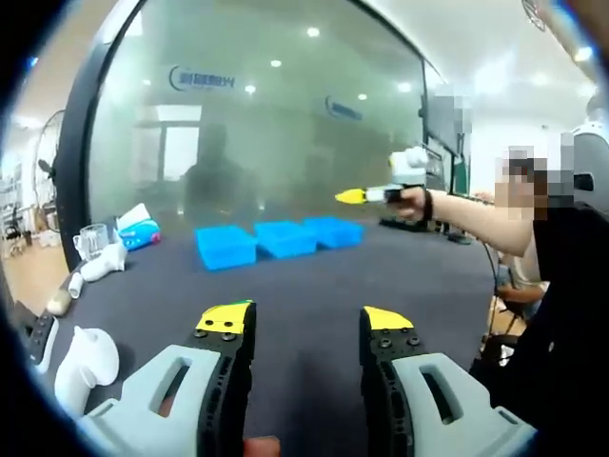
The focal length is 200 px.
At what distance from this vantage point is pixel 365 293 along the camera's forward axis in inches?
12.58

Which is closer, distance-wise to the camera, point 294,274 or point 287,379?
point 287,379

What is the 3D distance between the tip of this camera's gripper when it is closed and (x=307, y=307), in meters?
0.17

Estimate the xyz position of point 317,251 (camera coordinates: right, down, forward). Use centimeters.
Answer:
(1.6, 7.7, 52.0)

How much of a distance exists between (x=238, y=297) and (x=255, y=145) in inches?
21.09

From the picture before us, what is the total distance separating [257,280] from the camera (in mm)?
350

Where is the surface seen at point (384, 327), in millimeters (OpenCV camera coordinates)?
(34, 49, 81)

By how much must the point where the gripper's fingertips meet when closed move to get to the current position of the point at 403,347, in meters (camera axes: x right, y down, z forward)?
(0.041, 0.001, -0.059)

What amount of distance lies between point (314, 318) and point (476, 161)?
113.59 inches

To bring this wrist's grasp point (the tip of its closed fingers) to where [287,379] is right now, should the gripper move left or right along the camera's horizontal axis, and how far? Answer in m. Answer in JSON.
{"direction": "left", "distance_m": 0.020}

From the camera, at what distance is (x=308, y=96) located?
718 mm

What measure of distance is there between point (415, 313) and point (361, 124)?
0.91 m

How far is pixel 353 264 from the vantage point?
44.5cm

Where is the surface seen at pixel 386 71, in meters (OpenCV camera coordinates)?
(0.479, -0.949, 0.951)

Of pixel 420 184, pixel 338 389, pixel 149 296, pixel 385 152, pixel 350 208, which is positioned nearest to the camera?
pixel 338 389

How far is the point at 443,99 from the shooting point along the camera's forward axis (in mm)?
731

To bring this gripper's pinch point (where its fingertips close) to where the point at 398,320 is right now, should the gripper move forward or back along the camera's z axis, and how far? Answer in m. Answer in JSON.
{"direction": "back", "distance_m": 0.039}

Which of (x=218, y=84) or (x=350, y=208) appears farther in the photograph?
(x=350, y=208)

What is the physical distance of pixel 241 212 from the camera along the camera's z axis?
0.67 m

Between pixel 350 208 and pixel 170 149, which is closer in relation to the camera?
pixel 170 149

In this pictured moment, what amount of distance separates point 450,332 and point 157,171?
78.4 centimetres

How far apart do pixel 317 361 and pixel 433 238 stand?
0.69 meters

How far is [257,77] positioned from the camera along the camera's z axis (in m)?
0.58

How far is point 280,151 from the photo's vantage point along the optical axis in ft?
2.33

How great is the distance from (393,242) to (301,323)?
477 millimetres

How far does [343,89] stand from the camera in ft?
2.65

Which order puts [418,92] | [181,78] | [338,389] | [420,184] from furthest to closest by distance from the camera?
[418,92], [181,78], [420,184], [338,389]
